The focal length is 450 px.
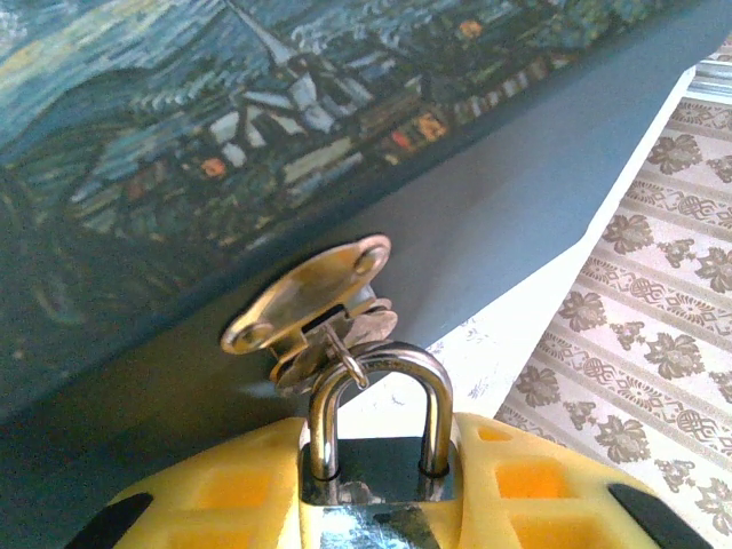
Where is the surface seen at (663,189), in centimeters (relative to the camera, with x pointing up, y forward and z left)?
(13.4, 68.9, -45.9)

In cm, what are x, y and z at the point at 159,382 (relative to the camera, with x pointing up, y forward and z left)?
(-1.5, 6.0, 2.9)

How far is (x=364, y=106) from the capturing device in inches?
2.46

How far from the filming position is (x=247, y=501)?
2.57 inches

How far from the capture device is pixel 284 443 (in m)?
0.079

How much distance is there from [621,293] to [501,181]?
71.6 centimetres

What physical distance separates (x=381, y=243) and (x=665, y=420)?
72.1 cm

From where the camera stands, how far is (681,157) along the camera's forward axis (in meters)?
0.687

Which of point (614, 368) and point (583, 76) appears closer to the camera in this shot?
point (583, 76)

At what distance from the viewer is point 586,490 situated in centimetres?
6.3

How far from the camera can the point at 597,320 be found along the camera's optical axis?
698 millimetres

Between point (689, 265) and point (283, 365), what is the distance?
74.9cm

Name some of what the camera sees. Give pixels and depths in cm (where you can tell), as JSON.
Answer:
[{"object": "brass hasp", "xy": [303, 300], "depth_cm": 6.4}, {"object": "blue box", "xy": [515, 195]}, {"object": "padlock", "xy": [372, 486], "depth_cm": 7.4}]

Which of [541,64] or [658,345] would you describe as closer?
[541,64]

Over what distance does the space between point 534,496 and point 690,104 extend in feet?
2.768

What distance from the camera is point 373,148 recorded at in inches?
2.38

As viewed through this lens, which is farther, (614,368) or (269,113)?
(614,368)

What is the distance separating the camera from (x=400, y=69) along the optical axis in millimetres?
65
